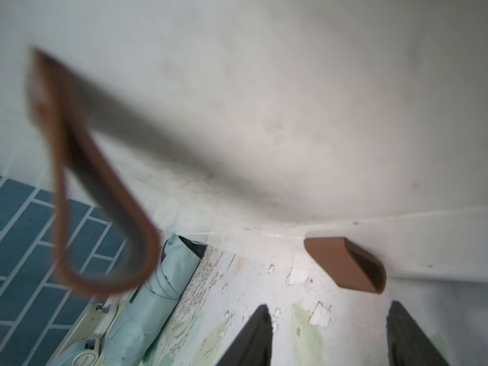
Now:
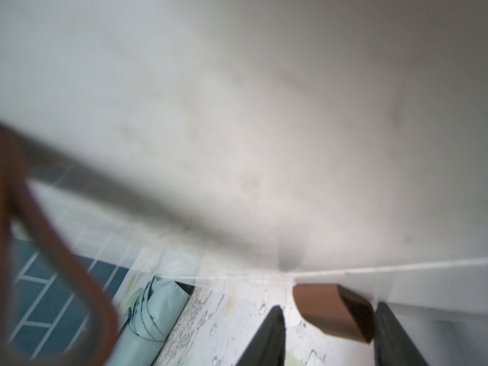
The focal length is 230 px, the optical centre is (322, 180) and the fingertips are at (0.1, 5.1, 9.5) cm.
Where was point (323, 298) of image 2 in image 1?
[331, 251]
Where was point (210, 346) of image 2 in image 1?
[222, 302]
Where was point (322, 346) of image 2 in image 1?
[328, 298]
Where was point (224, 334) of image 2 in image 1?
[234, 291]
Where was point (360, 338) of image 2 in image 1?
[367, 288]
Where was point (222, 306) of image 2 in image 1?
[232, 267]
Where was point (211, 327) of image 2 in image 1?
[222, 286]
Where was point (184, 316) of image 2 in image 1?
[196, 277]
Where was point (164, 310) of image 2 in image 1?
[178, 271]
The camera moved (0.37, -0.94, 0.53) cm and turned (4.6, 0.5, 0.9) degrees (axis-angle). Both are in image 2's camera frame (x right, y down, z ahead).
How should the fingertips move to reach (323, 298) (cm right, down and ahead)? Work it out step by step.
Match in image 1: (331, 251)
Lens distortion: small, but non-square pixels can throw off triangulation
Depth ~ 9.2 cm
Right of the camera ~ 0.0 cm
Down from the camera ~ 4.4 cm
From the fingertips = (right, down, depth) - fingertips = (0.0, 4.4, 9.2) - (0.1, 5.1, 9.5) = (-0.1, -0.7, -0.3) cm
Between the fingers? yes
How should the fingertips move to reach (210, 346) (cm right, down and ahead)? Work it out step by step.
Match in image 1: (222, 302)
Lens distortion: small, but non-square pixels can throw off triangulation
Depth ~ 19.7 cm
Right of the camera ~ -9.7 cm
Down from the camera ~ 13.2 cm
From the fingertips = (right, down, depth) - fingertips = (-9.7, 13.2, 19.7) - (0.1, 5.1, 9.5) = (-9.8, 8.1, 10.2) cm
Between the fingers? no
